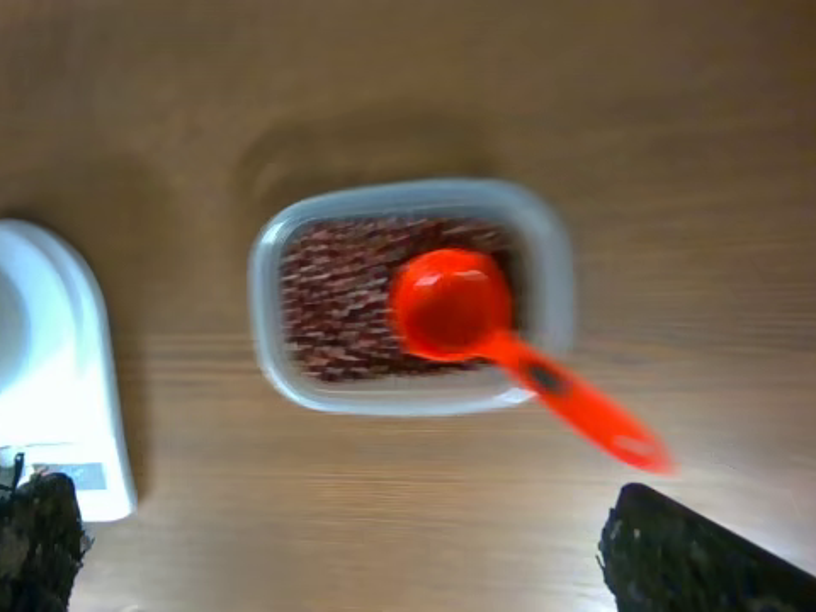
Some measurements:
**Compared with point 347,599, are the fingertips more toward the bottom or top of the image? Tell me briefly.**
The fingertips are nearer the top of the image than point 347,599.

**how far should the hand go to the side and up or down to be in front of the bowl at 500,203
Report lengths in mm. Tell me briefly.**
It needs 73 millimeters to the right and 4 millimeters up.

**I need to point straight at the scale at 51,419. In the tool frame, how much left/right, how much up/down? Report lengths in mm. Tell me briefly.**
It's 215 millimeters to the left and 165 millimeters down.

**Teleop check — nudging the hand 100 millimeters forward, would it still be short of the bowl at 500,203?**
yep

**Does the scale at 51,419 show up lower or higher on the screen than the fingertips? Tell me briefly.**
In the picture, the scale at 51,419 appears higher than the fingertips.

